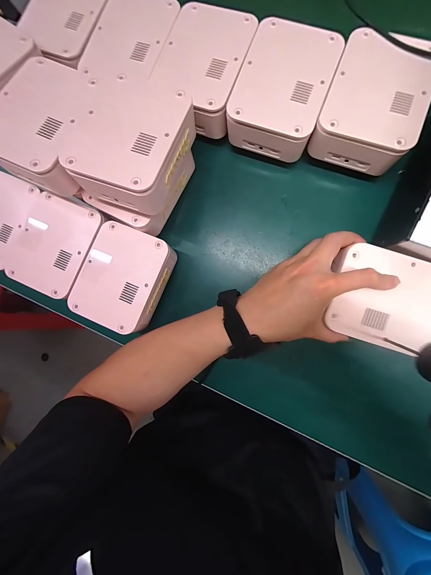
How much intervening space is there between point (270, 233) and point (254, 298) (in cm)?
11.4

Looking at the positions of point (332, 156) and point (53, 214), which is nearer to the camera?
point (332, 156)

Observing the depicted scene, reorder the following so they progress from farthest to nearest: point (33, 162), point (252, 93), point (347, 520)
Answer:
point (347, 520) > point (252, 93) > point (33, 162)

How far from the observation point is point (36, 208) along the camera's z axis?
32.2 centimetres

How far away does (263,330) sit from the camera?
0.235 m

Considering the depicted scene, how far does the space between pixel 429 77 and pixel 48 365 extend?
1.719 m

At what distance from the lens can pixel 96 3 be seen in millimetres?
293

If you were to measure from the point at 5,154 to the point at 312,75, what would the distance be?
1.078 ft

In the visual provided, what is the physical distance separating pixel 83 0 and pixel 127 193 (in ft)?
0.926

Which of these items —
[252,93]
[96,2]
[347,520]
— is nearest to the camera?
[252,93]

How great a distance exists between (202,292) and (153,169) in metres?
0.161

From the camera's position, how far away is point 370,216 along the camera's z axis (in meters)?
0.295

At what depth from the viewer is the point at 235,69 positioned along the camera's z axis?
0.263 metres

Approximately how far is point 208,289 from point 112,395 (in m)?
0.172

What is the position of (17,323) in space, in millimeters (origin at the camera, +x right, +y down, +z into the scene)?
(-838, 150, 992)

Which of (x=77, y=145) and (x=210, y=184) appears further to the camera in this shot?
(x=210, y=184)

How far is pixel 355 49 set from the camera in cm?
24.9

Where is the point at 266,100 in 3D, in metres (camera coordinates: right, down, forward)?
(0.056, -0.203, 0.255)

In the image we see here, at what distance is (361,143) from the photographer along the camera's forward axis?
24.1 centimetres

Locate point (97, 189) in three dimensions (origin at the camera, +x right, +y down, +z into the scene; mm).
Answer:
(-123, -103, 245)

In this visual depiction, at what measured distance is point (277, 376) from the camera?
312 millimetres

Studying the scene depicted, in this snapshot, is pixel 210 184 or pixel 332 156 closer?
pixel 332 156

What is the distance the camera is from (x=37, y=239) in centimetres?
31.9
